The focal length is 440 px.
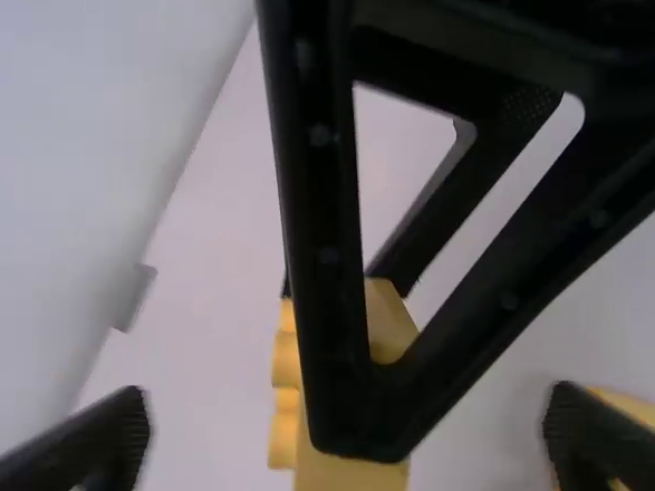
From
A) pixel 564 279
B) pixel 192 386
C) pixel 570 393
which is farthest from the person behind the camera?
pixel 192 386

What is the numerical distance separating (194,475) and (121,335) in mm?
165

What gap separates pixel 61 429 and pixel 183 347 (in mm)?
304

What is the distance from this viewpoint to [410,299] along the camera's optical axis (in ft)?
0.904

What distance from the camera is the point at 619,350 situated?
20.7 cm

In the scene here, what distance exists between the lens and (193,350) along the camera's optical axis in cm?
35.6

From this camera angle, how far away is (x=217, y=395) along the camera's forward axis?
325mm

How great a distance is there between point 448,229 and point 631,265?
0.576ft

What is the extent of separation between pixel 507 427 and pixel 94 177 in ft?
1.308

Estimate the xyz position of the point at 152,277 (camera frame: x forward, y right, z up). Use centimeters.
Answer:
(42.3, -16.7, -3.1)

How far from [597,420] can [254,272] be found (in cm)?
30.1

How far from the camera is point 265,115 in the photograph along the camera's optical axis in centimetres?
43.1

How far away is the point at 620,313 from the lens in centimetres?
21.3

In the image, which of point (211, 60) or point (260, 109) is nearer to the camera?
point (260, 109)

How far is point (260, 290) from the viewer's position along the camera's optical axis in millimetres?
344

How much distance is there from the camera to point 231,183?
1.365ft

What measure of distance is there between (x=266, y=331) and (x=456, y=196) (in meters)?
0.249

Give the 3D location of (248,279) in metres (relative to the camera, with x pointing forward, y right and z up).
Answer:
(0.355, -0.064, -0.028)

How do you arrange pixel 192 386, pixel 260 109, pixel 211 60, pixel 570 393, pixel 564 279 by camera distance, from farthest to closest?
pixel 211 60, pixel 260 109, pixel 192 386, pixel 570 393, pixel 564 279

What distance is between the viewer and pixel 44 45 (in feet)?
1.205

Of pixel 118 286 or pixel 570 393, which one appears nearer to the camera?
pixel 570 393

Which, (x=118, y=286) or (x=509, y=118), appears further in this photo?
(x=118, y=286)

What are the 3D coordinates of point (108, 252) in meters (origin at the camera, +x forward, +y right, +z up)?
(0.434, -0.214, -0.007)
